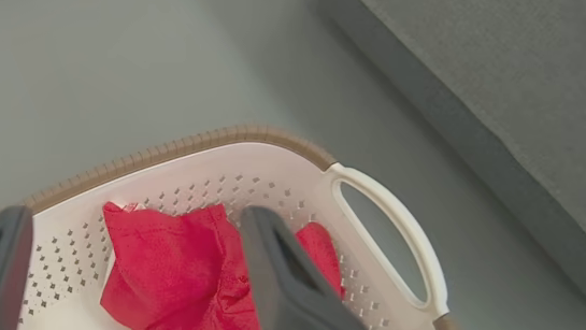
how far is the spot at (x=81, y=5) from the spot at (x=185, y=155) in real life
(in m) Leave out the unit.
0.383
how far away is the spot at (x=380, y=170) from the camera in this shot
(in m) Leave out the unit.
0.633
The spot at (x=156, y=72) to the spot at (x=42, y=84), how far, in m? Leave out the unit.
0.139
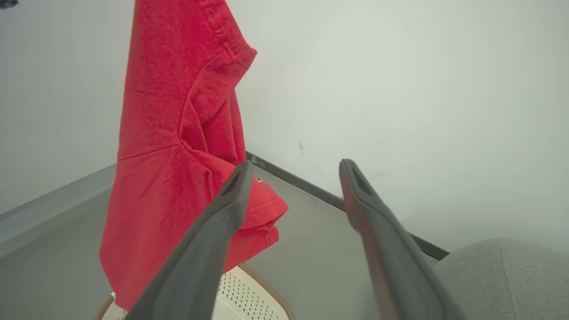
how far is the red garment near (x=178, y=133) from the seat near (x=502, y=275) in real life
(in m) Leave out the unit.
0.459
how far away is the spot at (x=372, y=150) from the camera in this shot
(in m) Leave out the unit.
0.671
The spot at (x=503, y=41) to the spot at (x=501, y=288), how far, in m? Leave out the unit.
0.463
